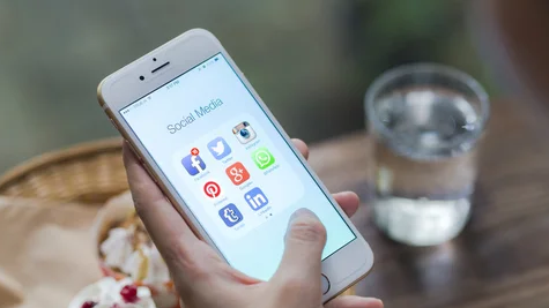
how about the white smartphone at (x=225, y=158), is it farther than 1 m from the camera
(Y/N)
N.
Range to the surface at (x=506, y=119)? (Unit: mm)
Somewhere near 745 mm.
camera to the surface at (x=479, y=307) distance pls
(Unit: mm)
Its depth is about 653 mm.
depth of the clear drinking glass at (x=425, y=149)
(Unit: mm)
It's roughly 655 mm from the lens.
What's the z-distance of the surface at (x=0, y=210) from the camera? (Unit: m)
Estimated at 0.66 m.
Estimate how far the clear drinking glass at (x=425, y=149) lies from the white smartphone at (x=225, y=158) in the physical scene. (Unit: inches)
Around 5 in, point to point.
